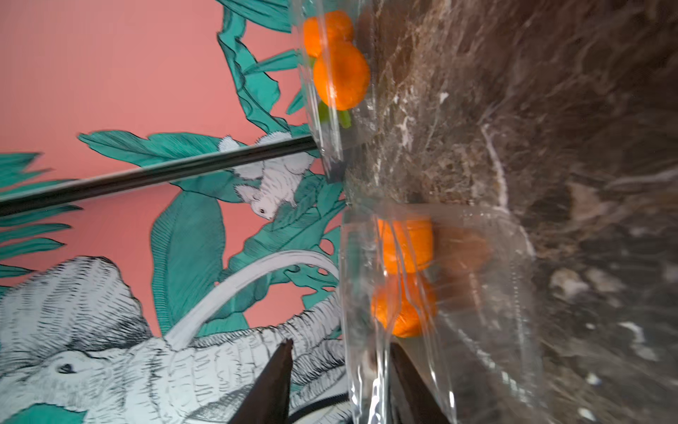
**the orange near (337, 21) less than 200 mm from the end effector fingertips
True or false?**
False.

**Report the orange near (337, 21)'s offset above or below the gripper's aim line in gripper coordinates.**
Up by 152 mm.

